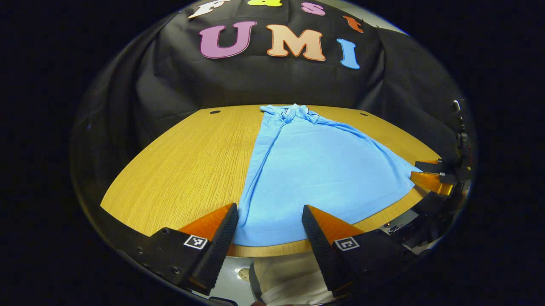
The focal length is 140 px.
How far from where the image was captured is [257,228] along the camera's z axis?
128mm

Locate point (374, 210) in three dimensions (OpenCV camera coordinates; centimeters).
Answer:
(13.9, 8.5, 13.4)

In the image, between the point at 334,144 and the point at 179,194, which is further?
the point at 334,144

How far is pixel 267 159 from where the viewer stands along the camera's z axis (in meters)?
0.243

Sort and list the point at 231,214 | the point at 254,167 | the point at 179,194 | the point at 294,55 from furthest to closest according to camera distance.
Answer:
the point at 294,55 → the point at 254,167 → the point at 179,194 → the point at 231,214

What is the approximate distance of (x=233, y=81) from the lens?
0.597 metres

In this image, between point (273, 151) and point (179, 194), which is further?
point (273, 151)

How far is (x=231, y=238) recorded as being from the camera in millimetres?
103

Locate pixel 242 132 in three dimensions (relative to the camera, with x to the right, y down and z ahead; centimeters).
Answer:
(-8.1, -7.2, 35.2)

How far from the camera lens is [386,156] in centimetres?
24.0

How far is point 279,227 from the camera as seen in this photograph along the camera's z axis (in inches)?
5.15

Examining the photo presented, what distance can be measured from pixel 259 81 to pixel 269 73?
7.6 cm

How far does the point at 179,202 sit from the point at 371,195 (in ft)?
0.918

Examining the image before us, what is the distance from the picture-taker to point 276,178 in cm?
19.9

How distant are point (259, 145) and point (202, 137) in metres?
0.175

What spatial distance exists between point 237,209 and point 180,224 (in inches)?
3.18

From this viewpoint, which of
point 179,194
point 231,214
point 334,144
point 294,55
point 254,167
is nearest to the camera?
point 231,214

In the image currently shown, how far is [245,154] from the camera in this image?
0.862ft

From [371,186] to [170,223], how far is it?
29.8 centimetres

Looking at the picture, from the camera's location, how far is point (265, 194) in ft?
0.563

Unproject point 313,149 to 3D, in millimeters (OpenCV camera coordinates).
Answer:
(85, -17, 272)

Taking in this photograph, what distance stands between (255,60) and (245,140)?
1.868ft
